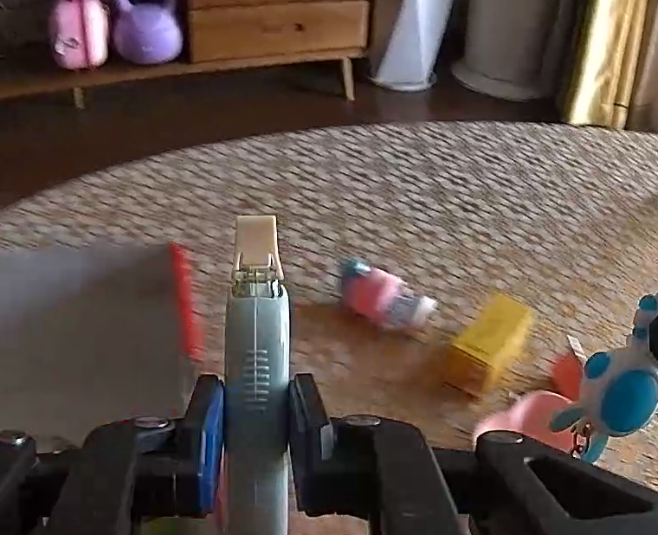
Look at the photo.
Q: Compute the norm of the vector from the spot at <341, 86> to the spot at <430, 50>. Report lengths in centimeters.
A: approx 30.1 centimeters
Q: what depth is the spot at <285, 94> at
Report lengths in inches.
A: Around 73.5 inches.
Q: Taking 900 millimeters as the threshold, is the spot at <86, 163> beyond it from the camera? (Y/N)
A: Y.
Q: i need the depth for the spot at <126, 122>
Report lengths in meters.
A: Roughly 1.697 meters from the viewpoint.
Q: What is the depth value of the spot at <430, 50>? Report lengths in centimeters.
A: About 190.2 centimeters from the camera.
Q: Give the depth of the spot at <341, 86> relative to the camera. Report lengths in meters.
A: Around 1.906 meters.
